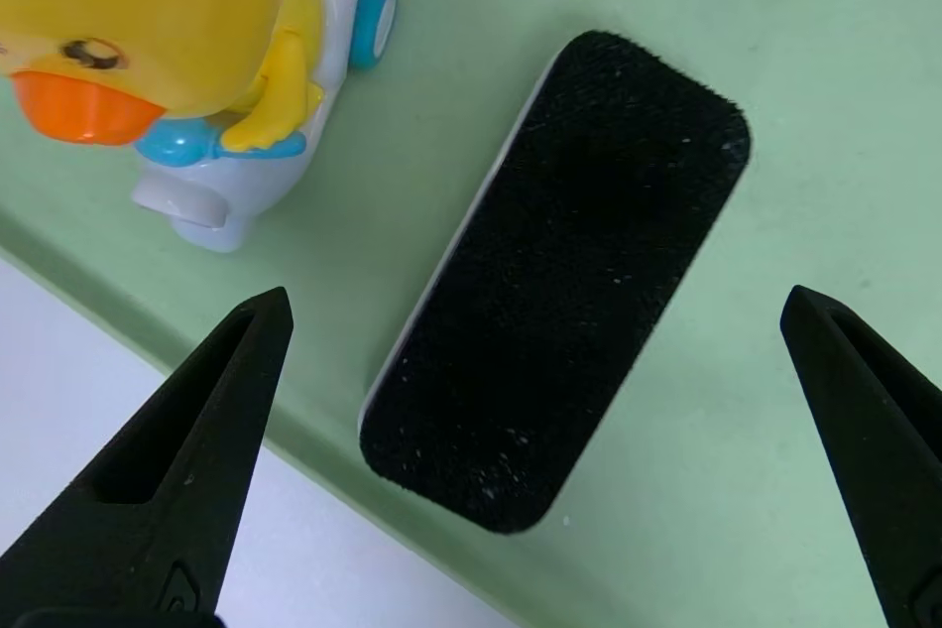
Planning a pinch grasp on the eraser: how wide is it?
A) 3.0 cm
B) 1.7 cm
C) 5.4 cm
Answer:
C
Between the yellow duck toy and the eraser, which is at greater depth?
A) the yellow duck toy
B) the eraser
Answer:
B
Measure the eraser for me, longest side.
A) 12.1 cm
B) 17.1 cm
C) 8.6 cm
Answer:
A
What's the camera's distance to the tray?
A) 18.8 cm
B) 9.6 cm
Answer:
A
